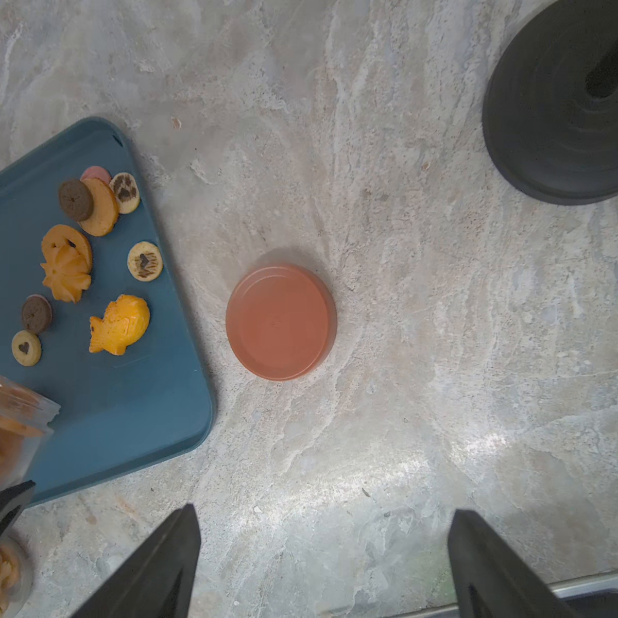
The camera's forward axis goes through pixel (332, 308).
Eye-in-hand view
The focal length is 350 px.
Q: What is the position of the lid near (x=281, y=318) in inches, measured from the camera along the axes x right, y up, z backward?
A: [-1.2, 0.2, -10.1]
